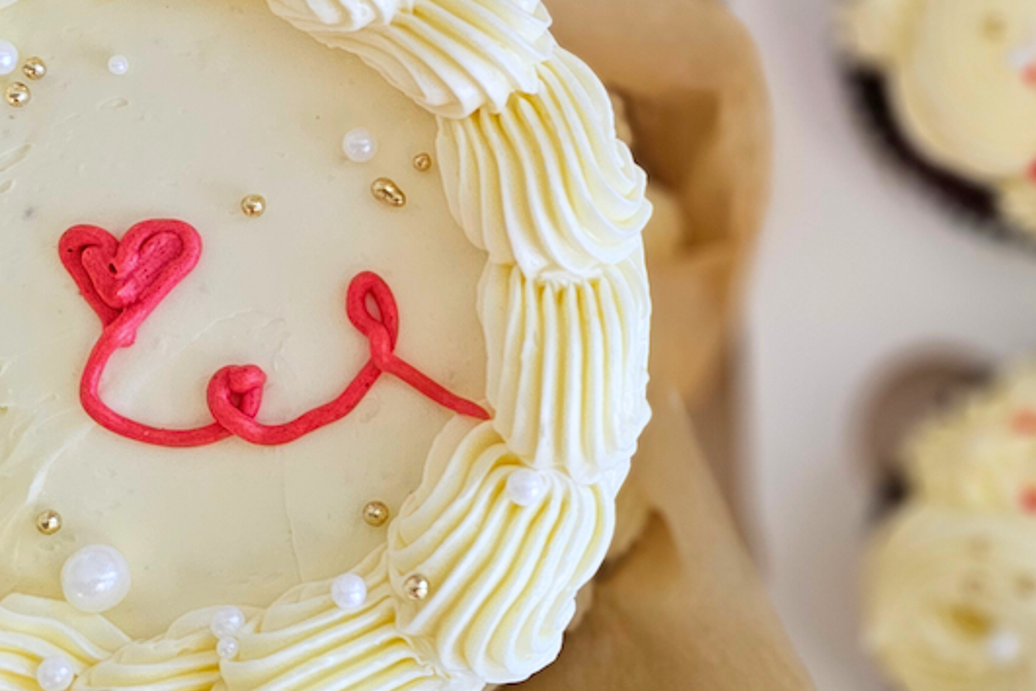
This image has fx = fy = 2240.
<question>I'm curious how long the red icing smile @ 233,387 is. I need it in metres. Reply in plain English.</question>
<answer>From one end to the other, the red icing smile @ 233,387 is roughly 0.051 m.</answer>
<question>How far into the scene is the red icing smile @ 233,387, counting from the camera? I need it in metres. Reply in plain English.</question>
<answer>In this image, the depth of the red icing smile @ 233,387 is roughly 0.257 m.</answer>
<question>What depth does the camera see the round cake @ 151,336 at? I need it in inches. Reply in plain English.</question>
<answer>Relative to the camera, the round cake @ 151,336 sits at a depth of 10.2 in.</answer>
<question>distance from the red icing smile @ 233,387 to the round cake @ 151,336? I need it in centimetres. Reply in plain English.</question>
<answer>A string stretched from the red icing smile @ 233,387 to the round cake @ 151,336 would measure 1.2 cm.</answer>
